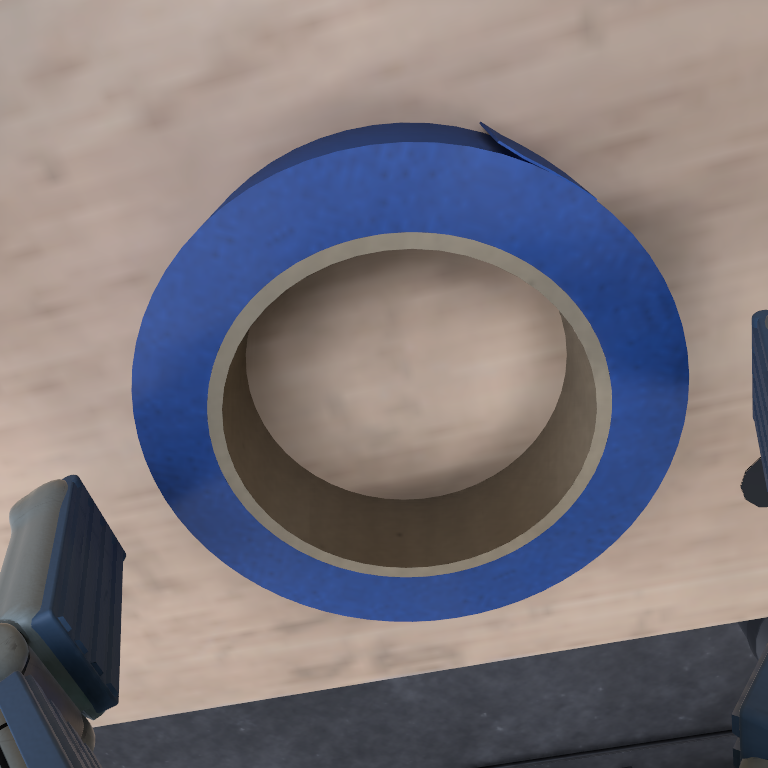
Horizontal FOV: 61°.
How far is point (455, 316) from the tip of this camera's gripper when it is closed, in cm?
3.7

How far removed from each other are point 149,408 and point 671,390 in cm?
10.4

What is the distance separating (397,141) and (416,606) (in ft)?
0.350

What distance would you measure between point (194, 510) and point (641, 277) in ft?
0.340

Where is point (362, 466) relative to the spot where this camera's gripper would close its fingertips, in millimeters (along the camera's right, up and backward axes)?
(-10, -9, -42)

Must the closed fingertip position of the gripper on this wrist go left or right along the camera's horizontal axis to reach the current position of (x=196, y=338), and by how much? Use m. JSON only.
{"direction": "left", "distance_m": 0.040}

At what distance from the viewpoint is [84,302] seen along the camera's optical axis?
0.483ft

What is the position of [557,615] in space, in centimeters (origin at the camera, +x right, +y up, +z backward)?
(5.2, -6.9, -19.4)

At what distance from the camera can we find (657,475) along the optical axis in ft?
0.455

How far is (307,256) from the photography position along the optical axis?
116 mm

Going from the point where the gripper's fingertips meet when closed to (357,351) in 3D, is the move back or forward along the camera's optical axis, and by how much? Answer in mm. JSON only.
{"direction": "forward", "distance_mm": 26}

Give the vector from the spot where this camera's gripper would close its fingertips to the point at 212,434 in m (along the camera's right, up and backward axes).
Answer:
(-0.040, 0.002, -0.008)

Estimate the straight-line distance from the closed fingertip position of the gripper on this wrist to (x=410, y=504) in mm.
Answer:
50

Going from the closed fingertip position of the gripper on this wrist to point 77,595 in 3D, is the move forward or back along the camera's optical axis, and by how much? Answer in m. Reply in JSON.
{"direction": "back", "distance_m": 0.021}

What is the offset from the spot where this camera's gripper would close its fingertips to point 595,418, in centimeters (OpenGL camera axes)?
(3.9, 0.5, -0.6)

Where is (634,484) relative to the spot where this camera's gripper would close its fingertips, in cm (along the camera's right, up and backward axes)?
(5.0, -1.0, -1.4)

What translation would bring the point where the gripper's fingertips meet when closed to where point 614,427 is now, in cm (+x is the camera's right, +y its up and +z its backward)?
(4.3, 0.3, -0.7)

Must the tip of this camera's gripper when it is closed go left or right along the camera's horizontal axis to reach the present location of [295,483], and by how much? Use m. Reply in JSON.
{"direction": "left", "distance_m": 0.026}

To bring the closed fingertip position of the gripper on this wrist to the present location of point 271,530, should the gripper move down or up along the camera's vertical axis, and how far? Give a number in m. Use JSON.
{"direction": "down", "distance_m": 0.021}

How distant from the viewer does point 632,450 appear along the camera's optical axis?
13.6 centimetres
